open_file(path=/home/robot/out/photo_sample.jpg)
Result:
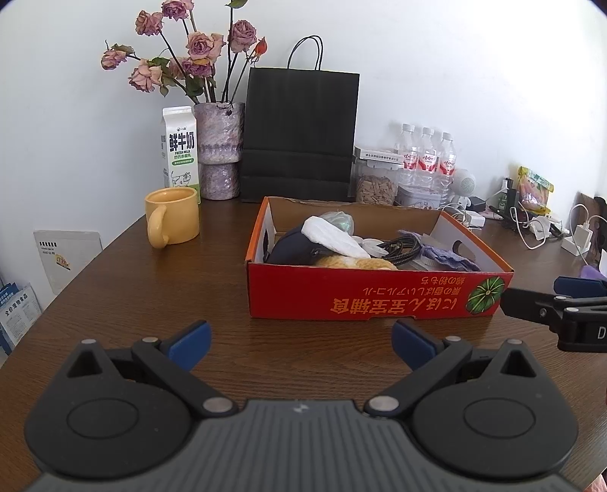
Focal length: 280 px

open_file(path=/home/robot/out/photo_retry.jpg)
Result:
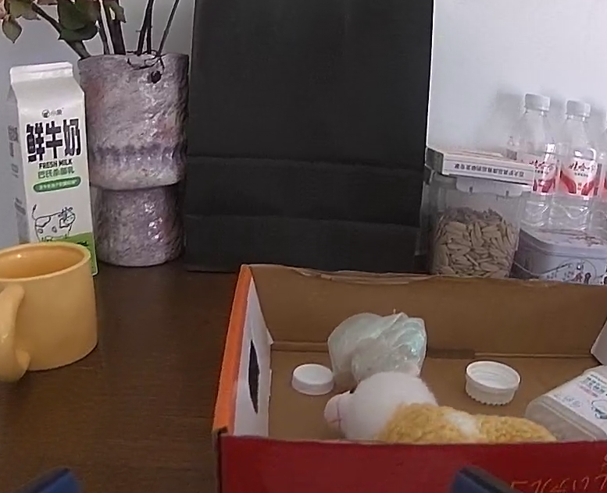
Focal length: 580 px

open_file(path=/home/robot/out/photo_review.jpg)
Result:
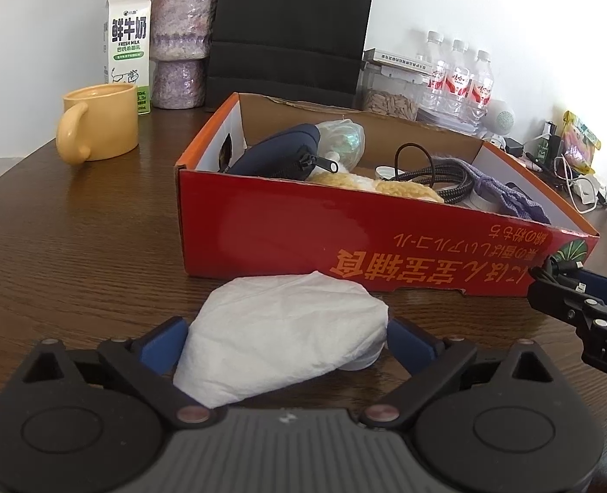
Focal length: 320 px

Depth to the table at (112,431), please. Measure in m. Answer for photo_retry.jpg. 0.345 meters, roughly.
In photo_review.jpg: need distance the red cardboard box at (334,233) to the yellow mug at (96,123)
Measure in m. I'd say 0.293 meters.
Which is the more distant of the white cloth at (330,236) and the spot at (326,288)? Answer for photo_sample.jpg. That's the white cloth at (330,236).
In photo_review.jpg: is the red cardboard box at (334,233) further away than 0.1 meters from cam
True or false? True
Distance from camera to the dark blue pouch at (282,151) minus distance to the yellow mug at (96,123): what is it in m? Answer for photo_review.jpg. Looks like -0.089 meters.
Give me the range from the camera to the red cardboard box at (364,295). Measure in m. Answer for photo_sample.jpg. The depth is 0.291 meters.
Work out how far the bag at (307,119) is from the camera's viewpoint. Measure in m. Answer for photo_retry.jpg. About 0.616 meters from the camera.
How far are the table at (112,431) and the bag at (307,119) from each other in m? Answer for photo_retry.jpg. Close to 0.391 meters.
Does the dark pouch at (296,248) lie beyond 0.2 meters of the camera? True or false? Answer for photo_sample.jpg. True
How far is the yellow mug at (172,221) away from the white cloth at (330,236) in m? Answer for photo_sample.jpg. Roughly 0.265 meters.
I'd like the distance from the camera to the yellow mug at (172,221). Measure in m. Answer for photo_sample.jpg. 0.429 meters from the camera.
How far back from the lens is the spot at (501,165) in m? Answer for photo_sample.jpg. Roughly 0.737 meters.
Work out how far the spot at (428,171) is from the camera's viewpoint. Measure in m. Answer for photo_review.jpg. I'd say 0.300 meters.
